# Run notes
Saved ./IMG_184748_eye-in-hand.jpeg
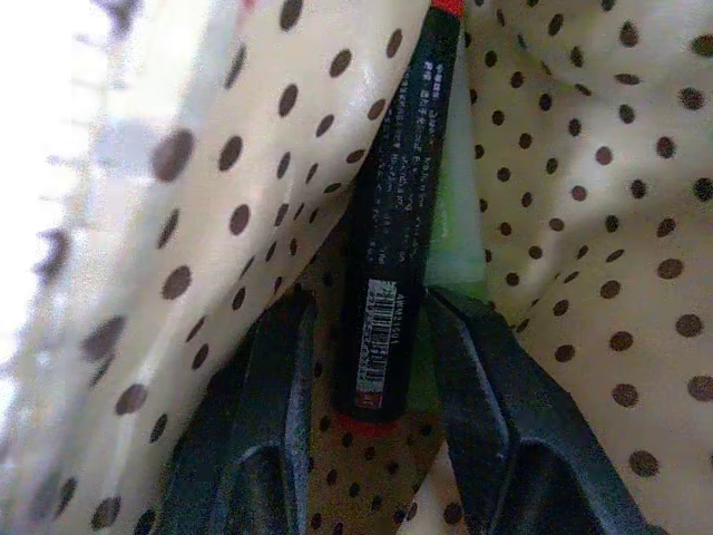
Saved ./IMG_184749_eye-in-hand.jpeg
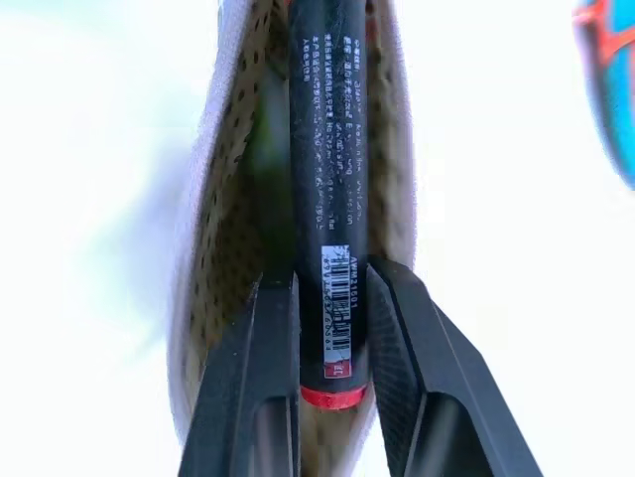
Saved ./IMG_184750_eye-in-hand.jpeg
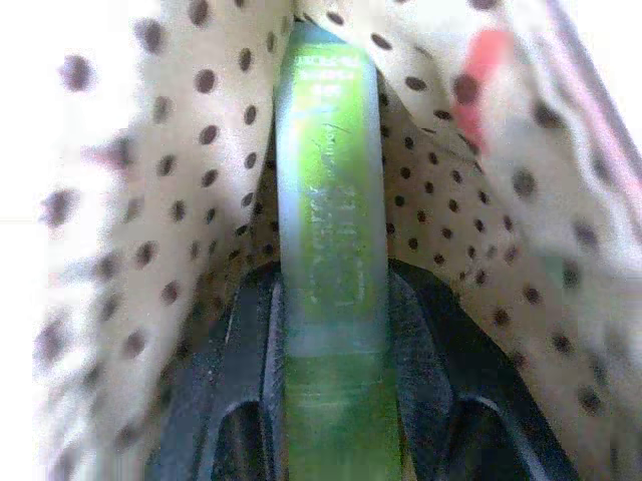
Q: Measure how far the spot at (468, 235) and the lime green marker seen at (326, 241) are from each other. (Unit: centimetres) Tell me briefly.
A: Around 4.3 centimetres, point to point.
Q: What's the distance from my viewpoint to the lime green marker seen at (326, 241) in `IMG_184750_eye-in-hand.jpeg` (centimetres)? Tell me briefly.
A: That's 8.1 centimetres.
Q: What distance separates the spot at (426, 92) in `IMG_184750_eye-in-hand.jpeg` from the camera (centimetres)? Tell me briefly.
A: 8.4 centimetres or so.
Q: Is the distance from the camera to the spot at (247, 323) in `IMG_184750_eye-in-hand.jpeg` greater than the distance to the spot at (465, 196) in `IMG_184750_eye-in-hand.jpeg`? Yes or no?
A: No.
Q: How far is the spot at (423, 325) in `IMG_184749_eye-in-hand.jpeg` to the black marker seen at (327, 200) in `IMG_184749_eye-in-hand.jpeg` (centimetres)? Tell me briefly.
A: About 3.2 centimetres, straight-line.
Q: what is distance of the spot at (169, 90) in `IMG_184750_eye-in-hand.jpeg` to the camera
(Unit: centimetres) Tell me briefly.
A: Somewhere near 5.9 centimetres.
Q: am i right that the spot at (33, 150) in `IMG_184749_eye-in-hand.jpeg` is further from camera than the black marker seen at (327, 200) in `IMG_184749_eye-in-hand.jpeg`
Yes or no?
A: Yes.
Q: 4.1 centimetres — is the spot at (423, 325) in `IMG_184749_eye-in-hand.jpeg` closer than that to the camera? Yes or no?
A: No.
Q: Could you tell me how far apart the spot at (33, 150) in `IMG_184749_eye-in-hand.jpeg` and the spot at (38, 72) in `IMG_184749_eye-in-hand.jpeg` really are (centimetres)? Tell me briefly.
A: Roughly 4.3 centimetres in a straight line.
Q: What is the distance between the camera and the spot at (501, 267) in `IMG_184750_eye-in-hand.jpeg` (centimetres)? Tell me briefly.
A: It's 8.8 centimetres away.
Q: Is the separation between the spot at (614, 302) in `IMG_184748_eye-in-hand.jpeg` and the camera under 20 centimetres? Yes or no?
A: Yes.
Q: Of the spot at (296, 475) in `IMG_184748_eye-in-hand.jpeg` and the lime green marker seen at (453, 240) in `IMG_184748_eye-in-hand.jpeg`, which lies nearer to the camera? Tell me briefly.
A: The nearer one is the spot at (296, 475) in `IMG_184748_eye-in-hand.jpeg`.
